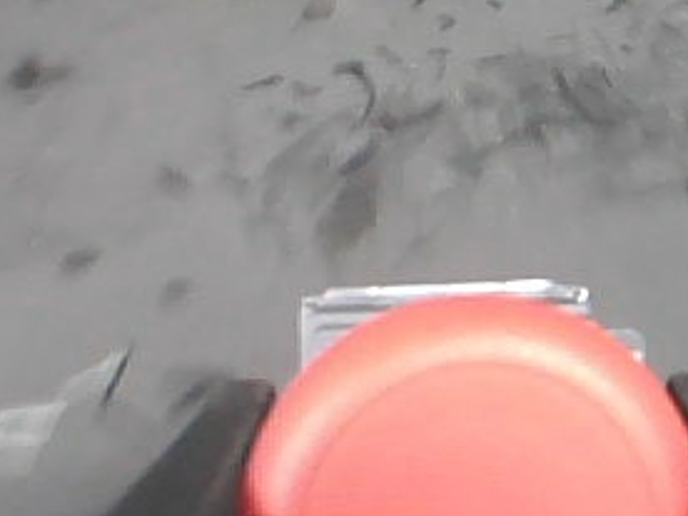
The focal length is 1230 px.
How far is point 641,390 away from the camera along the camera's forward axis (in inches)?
3.94

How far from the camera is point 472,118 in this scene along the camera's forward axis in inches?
15.43

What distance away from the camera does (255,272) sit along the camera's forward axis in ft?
1.21

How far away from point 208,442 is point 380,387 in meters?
0.02

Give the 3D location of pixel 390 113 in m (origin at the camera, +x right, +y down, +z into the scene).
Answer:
(0.015, -0.047, 0.396)

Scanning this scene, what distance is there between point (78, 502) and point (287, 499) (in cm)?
25.2

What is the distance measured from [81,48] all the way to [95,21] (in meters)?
0.01

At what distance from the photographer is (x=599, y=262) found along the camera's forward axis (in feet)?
1.18

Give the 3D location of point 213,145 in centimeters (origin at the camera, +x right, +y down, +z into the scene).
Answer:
(-4.1, -3.6, 39.6)

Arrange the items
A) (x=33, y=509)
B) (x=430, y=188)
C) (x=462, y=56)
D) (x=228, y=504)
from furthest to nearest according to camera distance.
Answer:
(x=462, y=56), (x=430, y=188), (x=33, y=509), (x=228, y=504)

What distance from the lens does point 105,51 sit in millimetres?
421

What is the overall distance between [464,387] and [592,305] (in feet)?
0.86

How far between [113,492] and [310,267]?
0.269 ft

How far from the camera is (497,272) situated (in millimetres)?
361

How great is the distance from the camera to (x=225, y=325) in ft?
1.19

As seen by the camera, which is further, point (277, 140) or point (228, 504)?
point (277, 140)

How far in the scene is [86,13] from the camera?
43.1 centimetres

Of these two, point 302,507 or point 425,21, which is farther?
point 425,21

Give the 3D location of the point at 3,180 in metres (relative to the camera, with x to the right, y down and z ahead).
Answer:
(-0.105, -0.025, 0.397)

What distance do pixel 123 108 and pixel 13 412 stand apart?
0.11m

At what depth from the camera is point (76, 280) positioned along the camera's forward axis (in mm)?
375

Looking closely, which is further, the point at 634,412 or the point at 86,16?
the point at 86,16

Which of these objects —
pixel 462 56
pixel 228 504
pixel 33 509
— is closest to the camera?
pixel 228 504
